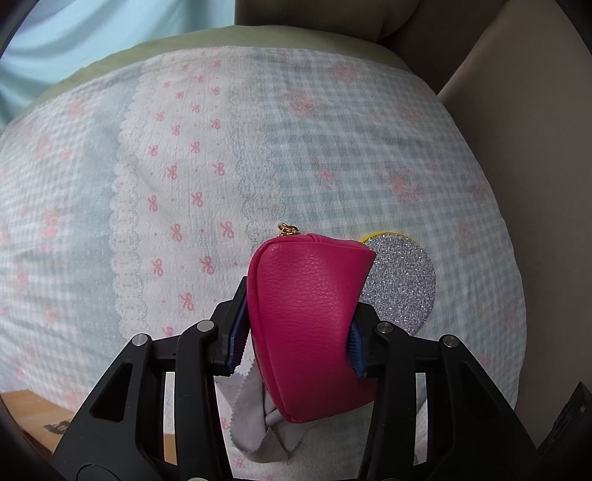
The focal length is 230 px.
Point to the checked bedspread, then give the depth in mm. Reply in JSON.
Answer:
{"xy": [185, 167], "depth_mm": 207}

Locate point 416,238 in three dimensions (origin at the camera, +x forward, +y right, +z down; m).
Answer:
(0.230, 0.133, 0.013)

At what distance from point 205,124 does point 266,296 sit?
0.215 metres

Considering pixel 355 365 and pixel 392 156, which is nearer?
pixel 355 365

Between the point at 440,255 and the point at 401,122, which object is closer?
the point at 440,255

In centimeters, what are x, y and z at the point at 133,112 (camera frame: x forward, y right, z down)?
(21.3, -21.3, -14.9)

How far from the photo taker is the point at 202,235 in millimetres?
192

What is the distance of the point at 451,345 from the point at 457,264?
0.727 ft

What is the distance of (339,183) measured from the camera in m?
0.233

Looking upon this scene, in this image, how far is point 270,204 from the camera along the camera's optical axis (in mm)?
213

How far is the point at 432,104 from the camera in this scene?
1.054 ft

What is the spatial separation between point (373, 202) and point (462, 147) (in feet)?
0.797

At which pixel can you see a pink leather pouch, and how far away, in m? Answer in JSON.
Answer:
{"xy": [309, 326], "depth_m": 0.084}

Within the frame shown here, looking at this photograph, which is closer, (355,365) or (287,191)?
(355,365)

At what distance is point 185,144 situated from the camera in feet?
0.702

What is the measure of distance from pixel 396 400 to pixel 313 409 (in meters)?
0.057

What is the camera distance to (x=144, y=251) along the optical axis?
17.7 centimetres

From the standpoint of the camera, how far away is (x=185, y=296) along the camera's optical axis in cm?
17.5

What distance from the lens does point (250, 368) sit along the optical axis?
0.167 metres
